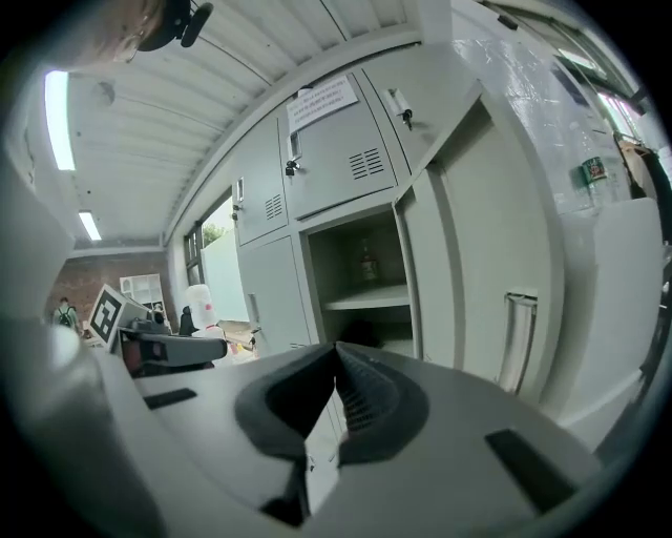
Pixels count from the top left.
What distance is pixel (429, 137) from the camera at?
Answer:
24.1 cm
Estimate how far from the lens pixel (285, 313) is.
Answer:
45.3 cm
Tell me how far it is between pixel (191, 248) and pixel (417, 346).
Answer:
411.4 cm
Pixel (427, 316) — depth?
Answer:
25.3 cm
